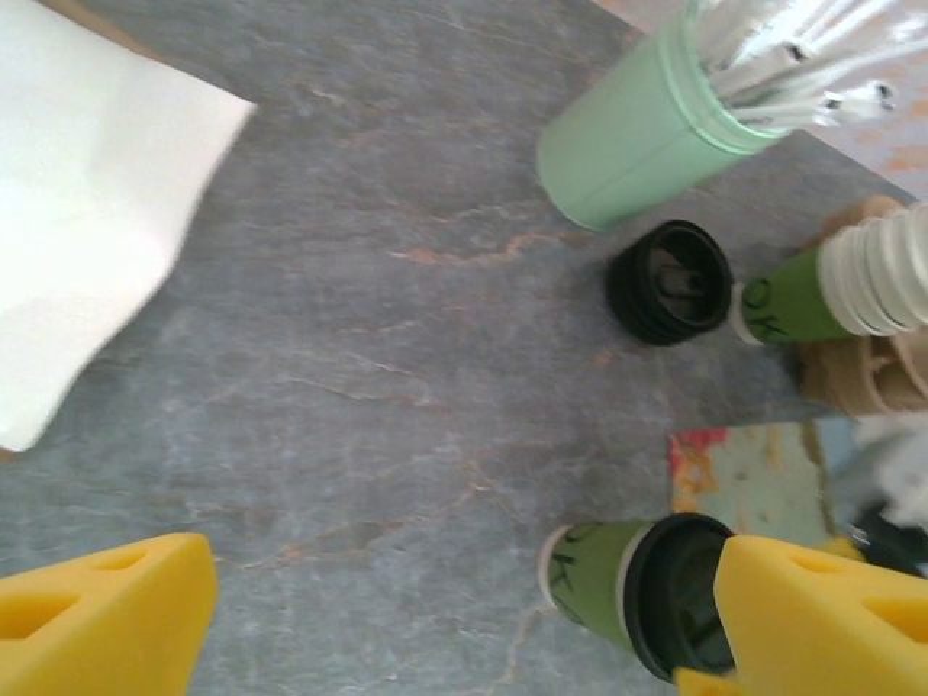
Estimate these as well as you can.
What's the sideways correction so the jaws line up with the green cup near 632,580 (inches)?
Lining my fingers up with the green cup near 632,580 takes a sideways move of 3.5 in to the right.
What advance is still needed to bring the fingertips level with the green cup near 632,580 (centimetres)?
The axial distance from the jaws to the green cup near 632,580 is 14.6 cm.
